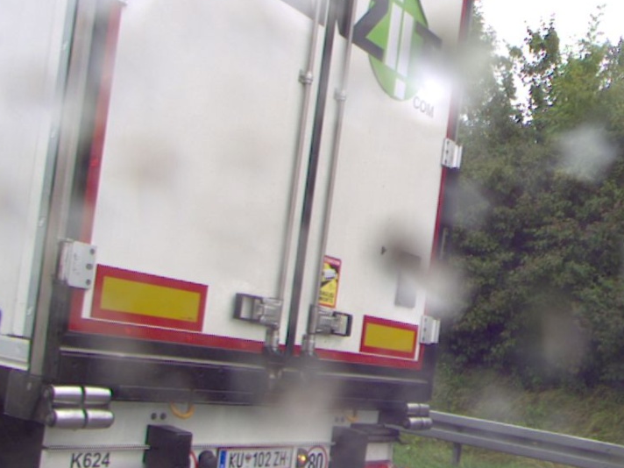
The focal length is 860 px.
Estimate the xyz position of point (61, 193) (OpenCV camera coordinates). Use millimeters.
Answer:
(-916, -133, 3483)

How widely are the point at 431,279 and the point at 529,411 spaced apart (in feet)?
27.5

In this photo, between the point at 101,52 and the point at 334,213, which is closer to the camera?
the point at 101,52

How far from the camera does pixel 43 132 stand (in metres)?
3.47

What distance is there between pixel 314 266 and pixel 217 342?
601 mm

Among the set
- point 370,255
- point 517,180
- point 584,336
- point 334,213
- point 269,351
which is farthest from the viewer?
point 517,180

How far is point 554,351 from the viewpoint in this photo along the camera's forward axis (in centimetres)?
1324

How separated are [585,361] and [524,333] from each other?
41.8 inches

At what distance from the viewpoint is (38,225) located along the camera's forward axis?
11.3 feet

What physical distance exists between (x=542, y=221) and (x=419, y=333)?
8.64 meters

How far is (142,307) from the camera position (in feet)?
11.8

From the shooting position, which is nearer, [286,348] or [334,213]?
[286,348]

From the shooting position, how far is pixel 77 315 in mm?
3399

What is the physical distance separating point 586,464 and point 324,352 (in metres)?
5.35

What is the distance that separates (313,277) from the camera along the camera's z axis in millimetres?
4191

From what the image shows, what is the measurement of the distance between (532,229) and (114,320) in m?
11.0

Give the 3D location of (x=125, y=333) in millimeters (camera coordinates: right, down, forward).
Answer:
(-715, 383, 3534)

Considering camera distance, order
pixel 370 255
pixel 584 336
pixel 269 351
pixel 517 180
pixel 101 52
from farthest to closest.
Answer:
pixel 517 180 > pixel 584 336 > pixel 370 255 > pixel 269 351 > pixel 101 52

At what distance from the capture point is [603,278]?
14805mm

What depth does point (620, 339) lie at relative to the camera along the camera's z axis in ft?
39.2

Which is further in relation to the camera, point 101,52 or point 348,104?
point 348,104

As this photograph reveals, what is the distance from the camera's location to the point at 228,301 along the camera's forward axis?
3868 mm

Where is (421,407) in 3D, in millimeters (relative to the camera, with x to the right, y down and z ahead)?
(638, 984, 5004)
